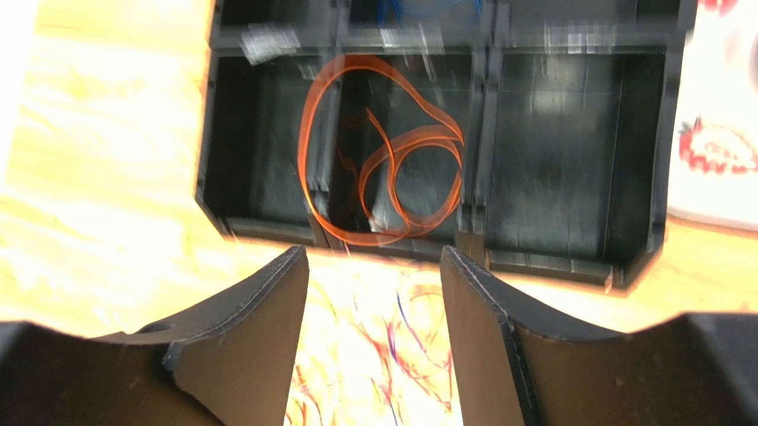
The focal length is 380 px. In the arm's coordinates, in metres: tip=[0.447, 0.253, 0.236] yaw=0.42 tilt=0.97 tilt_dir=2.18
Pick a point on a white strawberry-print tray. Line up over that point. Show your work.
White strawberry-print tray: at (714, 151)
Where the gripper would land: (430, 244)
Error right in the image: about 0.218 m
Error up in the image: about 0.071 m
Image right, in the arm's axes = (cos(yaw), sin(yaw)) = (cos(0.42), sin(0.42)) = (0.913, 0.408)
Image up, in the arm's axes = (-sin(yaw), cos(yaw)) = (-0.408, 0.913)
Move = error right * image right + error up * image up = 0.218 * (0.913, 0.408) + 0.071 * (-0.408, 0.913) = (0.170, 0.154) m
Goal = tip + move = (0.447, 0.253) + (0.170, 0.154) = (0.617, 0.407) m
Distance to move = sqrt(0.170^2 + 0.154^2) = 0.229 m
Lined up before moving (within 0.02 m)? 0.229 >= 0.02, so no
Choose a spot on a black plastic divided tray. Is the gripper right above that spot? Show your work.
Black plastic divided tray: at (551, 78)
Where the gripper would land: (430, 244)
Error right in the image: about 0.103 m
Error up in the image: about 0.139 m
Image right, in the arm's axes = (cos(yaw), sin(yaw)) = (cos(0.42), sin(0.42)) = (0.913, 0.408)
Image up, in the arm's axes = (-sin(yaw), cos(yaw)) = (-0.408, 0.913)
Move = error right * image right + error up * image up = 0.103 * (0.913, 0.408) + 0.139 * (-0.408, 0.913) = (0.037, 0.169) m
Goal = tip + move = (0.447, 0.253) + (0.037, 0.169) = (0.484, 0.422) m
Distance to move = sqrt(0.037^2 + 0.169^2) = 0.173 m
Lined up (within 0.02 m)? 0.173 >= 0.02, so no
